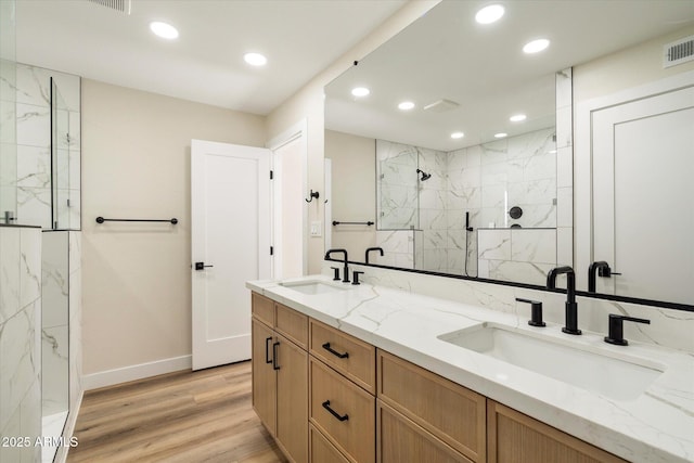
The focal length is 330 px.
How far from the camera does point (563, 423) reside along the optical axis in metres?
0.60

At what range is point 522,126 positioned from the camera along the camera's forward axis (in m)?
1.28

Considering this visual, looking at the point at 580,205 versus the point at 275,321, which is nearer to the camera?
the point at 580,205

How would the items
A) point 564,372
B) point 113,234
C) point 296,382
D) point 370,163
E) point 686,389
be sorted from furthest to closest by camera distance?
point 113,234 > point 370,163 > point 296,382 > point 564,372 > point 686,389

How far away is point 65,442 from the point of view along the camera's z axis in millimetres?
1860

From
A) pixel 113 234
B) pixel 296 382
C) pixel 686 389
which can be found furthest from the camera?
pixel 113 234

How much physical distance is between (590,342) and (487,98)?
1032 millimetres

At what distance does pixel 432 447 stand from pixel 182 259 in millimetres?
2795

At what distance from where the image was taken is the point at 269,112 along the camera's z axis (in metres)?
3.37

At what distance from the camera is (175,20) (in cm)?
188

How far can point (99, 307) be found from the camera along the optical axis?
8.79 ft

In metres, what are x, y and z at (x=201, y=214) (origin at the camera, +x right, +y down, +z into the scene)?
(-1.33, -0.16, 2.99)

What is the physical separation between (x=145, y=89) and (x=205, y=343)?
2287mm

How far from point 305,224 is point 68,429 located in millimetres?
1967

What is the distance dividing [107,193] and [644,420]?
335 centimetres

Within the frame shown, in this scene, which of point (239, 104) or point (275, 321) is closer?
point (275, 321)

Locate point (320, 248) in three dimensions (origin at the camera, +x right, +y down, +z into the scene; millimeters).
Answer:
(-208, 136, 2564)

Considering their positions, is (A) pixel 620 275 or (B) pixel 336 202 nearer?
(A) pixel 620 275

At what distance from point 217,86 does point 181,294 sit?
73.8 inches

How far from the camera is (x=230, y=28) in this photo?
196 cm

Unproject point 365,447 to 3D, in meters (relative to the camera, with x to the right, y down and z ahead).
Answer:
(0.06, 0.72, 1.09)

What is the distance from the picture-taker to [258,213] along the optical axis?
3291 millimetres

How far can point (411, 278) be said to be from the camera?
1.78 meters
